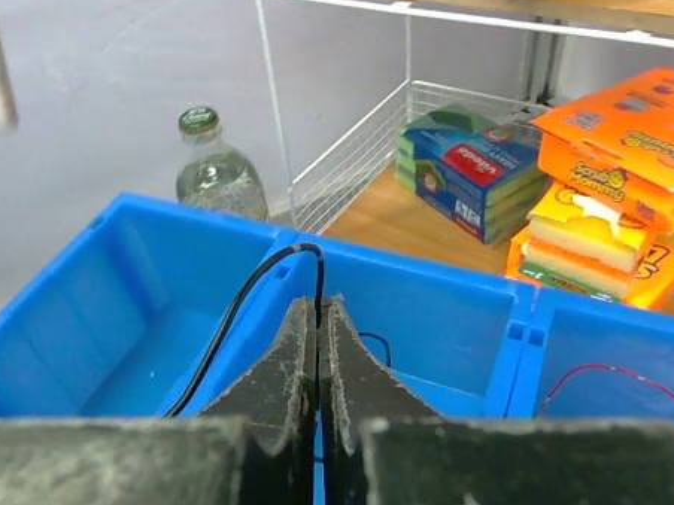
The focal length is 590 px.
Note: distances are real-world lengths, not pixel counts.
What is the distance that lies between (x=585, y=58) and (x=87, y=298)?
538 millimetres

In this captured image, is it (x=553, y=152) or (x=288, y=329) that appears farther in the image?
(x=553, y=152)

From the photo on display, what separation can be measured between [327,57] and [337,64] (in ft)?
0.050

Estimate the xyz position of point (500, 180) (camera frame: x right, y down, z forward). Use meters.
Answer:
(0.128, -0.056, 0.458)

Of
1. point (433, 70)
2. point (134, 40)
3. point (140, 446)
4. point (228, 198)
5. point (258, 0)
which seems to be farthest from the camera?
point (433, 70)

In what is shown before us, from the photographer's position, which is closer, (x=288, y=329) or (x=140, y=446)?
(x=140, y=446)

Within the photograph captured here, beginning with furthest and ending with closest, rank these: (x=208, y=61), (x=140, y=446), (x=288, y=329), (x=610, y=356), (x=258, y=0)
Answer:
1. (x=208, y=61)
2. (x=258, y=0)
3. (x=610, y=356)
4. (x=288, y=329)
5. (x=140, y=446)

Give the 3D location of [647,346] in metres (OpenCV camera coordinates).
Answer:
(0.167, 0.050, 0.314)

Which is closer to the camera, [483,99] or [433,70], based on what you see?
[483,99]

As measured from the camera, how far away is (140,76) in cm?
49.8

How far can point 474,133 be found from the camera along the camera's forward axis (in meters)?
0.503

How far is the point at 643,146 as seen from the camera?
351 millimetres

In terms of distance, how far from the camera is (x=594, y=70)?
2.005ft

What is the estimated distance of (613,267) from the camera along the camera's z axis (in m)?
0.378

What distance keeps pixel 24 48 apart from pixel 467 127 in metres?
0.367

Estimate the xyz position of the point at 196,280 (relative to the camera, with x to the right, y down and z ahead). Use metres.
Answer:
(-0.108, 0.022, 0.444)

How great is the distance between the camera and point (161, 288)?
467 mm

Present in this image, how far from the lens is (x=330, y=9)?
54.3 centimetres

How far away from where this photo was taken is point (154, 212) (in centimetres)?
41.4

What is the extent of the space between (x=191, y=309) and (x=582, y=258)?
296 mm

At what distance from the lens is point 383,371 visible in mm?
98

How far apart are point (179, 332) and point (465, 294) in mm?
245

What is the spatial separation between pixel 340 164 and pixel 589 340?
0.277 metres
